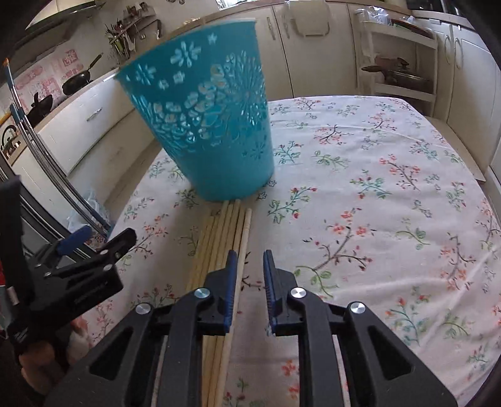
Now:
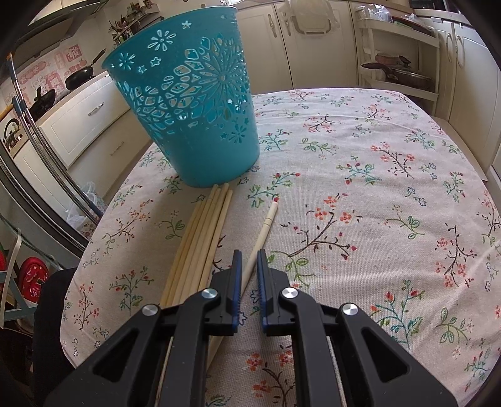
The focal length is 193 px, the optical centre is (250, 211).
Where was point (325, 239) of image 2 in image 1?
[344, 252]
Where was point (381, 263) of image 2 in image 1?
[393, 272]
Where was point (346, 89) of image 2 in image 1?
[351, 97]
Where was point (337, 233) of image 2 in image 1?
[354, 246]
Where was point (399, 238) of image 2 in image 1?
[408, 249]
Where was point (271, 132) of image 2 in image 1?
[283, 144]
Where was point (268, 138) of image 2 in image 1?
[281, 151]
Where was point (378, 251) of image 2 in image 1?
[390, 262]
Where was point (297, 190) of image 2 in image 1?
[315, 205]
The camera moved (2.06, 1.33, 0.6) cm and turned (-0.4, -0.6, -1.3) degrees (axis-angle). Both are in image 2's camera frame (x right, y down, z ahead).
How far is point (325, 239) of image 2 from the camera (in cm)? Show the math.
Same point in image 1: (344, 252)
Lens distortion: too large to triangulate
Depth ≈ 12.8 cm
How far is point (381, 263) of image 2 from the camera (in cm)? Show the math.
Same point in image 1: (393, 272)
Lens distortion: too large to triangulate
Depth ≈ 10.3 cm
